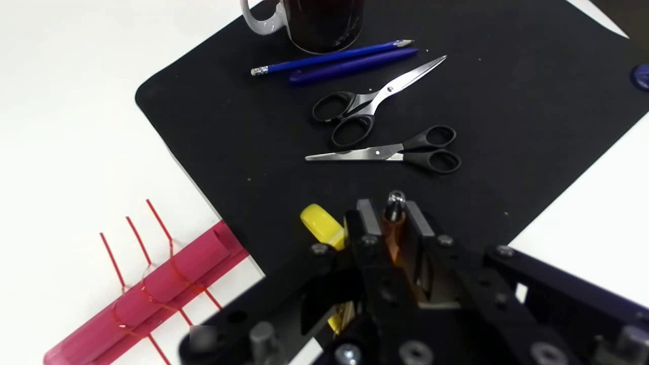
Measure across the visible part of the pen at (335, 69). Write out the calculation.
True size ~ 13.7 cm
Opposite edges: (289, 79), (415, 53)
Apparent size = sqrt((415 - 289)**2 + (79 - 53)**2) = 129 px
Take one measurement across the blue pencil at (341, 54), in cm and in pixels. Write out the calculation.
True size ~ 17.7 cm
Opposite edges: (251, 72), (413, 41)
Apparent size = sqrt((413 - 251)**2 + (72 - 41)**2) = 165 px
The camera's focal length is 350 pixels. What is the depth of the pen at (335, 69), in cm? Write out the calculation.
Distance from the camera = focal length * true size / apparent size = 350 * 13.7 / 129 = 37.2 cm
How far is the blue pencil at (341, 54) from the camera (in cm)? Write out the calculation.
Distance from the camera = focal length * true size / apparent size = 350 * 17.7 / 165 = 37.5 cm
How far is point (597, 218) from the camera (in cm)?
31.1
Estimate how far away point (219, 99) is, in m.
0.369
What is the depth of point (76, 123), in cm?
37.5
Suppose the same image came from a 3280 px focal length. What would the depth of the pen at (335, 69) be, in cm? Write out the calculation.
Distance from the camera = focal length * true size / apparent size = 3280 * 13.7 / 129 = 348.3 cm
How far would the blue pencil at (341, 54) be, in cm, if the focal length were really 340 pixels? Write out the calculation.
Distance from the camera = focal length * true size / apparent size = 340 * 17.7 / 165 = 36.5 cm
